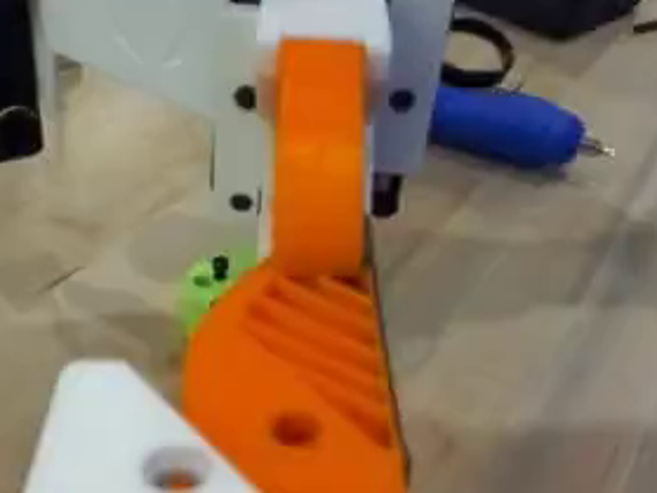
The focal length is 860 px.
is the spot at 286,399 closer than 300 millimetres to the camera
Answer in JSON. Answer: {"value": true}
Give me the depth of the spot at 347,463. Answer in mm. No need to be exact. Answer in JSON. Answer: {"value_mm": 139}
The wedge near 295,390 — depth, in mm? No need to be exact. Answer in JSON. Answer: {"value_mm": 153}
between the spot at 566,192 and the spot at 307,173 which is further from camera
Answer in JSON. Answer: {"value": "spot at 566,192"}
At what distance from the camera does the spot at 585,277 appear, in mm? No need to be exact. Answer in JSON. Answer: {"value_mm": 501}
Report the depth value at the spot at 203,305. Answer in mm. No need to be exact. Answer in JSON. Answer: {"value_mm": 408}
